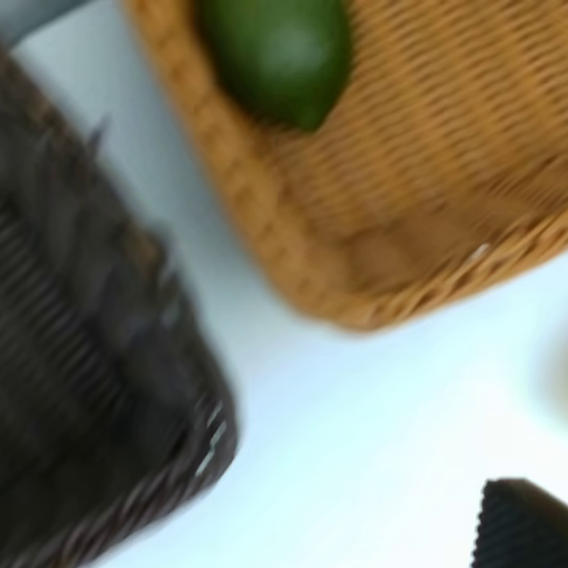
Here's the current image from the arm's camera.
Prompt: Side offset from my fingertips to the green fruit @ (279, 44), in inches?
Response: right 1.1 in

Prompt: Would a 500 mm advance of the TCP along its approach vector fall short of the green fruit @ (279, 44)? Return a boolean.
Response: false

